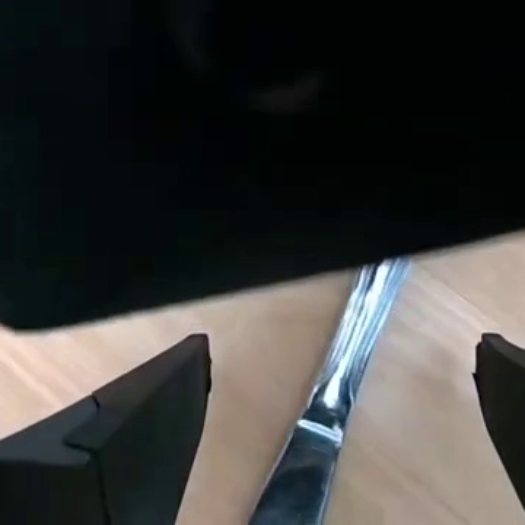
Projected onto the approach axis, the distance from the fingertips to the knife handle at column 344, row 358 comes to 0.6 centimetres.
